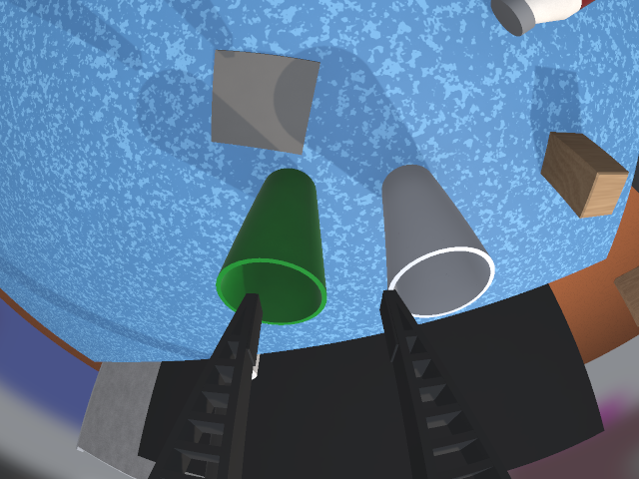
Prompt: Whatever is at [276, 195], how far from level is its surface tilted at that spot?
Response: 85 degrees.

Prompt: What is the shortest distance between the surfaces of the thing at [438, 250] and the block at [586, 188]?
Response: 11 cm.

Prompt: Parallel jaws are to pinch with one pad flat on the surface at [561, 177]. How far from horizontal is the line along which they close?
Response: 0 degrees.

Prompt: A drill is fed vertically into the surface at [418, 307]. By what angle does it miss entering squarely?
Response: 84 degrees.

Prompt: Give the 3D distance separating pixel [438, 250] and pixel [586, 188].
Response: 15 cm.

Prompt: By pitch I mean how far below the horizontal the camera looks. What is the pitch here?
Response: 47 degrees.

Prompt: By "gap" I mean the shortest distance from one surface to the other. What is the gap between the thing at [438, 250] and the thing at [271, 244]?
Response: 4 cm.

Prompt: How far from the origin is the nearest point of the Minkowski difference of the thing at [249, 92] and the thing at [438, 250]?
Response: 7 cm.

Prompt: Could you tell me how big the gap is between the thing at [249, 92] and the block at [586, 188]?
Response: 20 cm.

